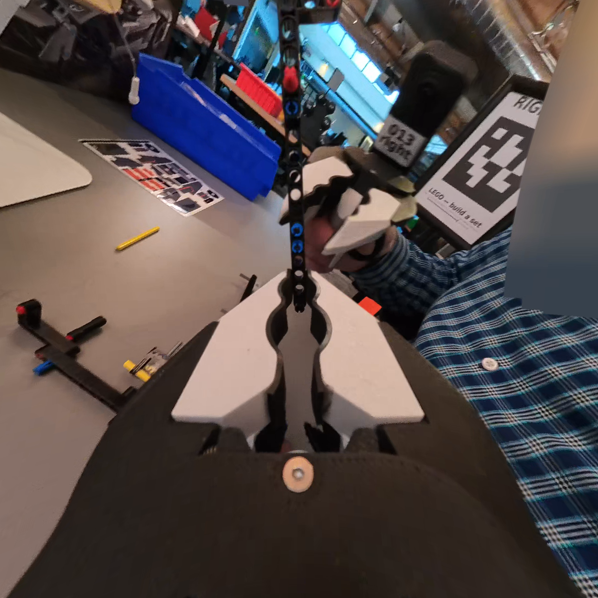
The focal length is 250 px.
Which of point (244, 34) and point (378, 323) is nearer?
point (378, 323)

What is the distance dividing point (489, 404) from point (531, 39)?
4433 mm

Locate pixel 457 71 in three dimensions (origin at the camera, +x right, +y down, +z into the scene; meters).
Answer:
(0.108, -0.154, 0.171)

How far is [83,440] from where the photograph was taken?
0.149m

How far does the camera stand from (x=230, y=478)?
4.9cm

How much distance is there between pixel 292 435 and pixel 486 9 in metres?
4.327

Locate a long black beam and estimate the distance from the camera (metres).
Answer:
(292, 134), 0.107 metres

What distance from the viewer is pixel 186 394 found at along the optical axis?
6.9 centimetres

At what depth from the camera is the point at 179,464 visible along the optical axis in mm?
51

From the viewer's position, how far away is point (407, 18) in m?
3.265

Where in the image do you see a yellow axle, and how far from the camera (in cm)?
(137, 238), 27.7 cm

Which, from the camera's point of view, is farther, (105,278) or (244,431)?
(105,278)

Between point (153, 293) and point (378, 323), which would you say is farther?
point (153, 293)

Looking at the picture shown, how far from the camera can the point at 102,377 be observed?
17.5 cm

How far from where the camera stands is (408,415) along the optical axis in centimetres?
6.3

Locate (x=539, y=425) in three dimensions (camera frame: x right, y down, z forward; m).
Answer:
(0.159, 0.083, 0.166)

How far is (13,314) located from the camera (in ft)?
0.553

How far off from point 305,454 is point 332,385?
22mm

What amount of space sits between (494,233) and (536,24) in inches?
171.69

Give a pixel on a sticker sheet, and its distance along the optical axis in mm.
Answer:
(151, 173), 392 mm
